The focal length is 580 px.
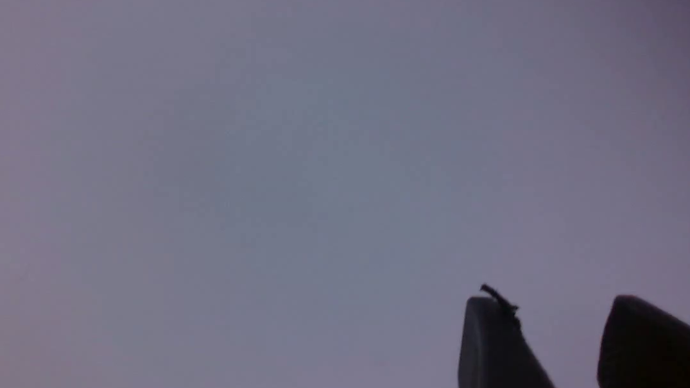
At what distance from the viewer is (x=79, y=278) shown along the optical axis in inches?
13.25

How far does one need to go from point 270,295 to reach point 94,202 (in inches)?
4.56

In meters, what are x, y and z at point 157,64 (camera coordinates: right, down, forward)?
(-0.109, -0.075, 0.335)

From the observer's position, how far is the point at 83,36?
0.33m

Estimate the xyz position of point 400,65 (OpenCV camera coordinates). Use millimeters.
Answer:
(33, -76, 343)

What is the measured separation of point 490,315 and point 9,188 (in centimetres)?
31.7

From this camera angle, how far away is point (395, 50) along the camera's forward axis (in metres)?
0.34

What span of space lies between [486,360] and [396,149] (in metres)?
0.26

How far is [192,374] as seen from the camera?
13.49 inches

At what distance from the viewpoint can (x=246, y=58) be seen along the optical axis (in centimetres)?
33.7

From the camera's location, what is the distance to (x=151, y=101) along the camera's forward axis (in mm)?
335

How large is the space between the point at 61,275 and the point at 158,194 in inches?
2.91

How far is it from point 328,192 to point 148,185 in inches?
4.15

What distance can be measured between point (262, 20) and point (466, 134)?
0.450ft

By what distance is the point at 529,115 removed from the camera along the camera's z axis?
34.9 cm

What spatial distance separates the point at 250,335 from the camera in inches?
13.54

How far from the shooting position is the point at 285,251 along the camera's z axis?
0.34 metres

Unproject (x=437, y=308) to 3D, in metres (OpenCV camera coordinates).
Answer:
(0.055, 0.069, 0.348)
